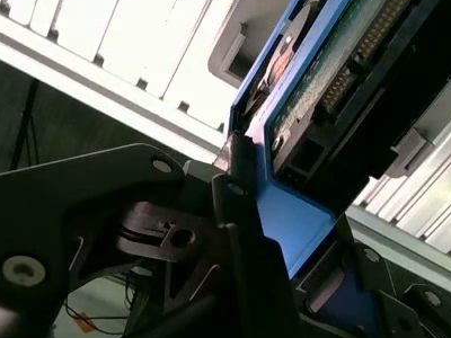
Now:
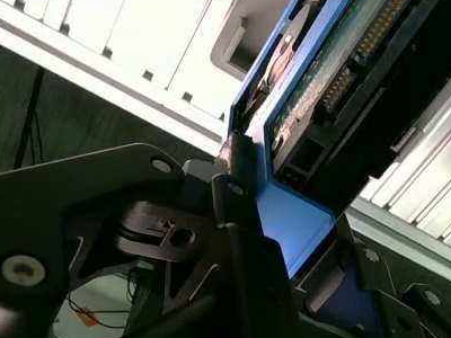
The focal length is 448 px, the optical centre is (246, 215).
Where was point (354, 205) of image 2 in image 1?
[360, 219]
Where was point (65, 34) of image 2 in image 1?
[54, 40]
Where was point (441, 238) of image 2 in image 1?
[450, 253]
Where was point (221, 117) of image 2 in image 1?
[219, 128]
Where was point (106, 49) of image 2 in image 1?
[97, 56]
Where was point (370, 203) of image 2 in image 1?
[376, 217]
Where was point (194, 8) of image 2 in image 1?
[191, 13]
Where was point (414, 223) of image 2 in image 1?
[422, 238]
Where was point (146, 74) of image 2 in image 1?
[139, 83]
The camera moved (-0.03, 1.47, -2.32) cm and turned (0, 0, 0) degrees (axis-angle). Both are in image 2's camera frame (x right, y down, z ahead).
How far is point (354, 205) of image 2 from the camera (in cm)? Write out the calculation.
Same point in image 1: (360, 219)
Lens distortion: small
With the camera's turn undone = (360, 219) rotated by (0, 0, 0) degrees = (360, 219)
Disparity in y = 219 - 205 = 14 px
Pixels from centre = 219 - 215 = 4 px
Depth = (focal length * move down - pixels from centre * move ahead) / disparity = (448 * 1.47 - 4 * (-2.32)) / 14 = (658.56 - (-9.28)) / 14 = 667.84 / 14 = 47.7 cm
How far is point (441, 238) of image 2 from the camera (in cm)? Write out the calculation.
Same point in image 1: (450, 253)
Lens distortion: small
With the camera's turn undone = (450, 253) rotated by (0, 0, 0) degrees = (450, 253)
Disparity in y = 253 - 238 = 15 px
Pixels from centre = 253 - 215 = 38 px
Depth = (focal length * move down - pixels from centre * move ahead) / disparity = (448 * 1.47 - 38 * (-2.32)) / 15 = (658.56 - (-88.16)) / 15 = 746.72 / 15 = 49.8 cm
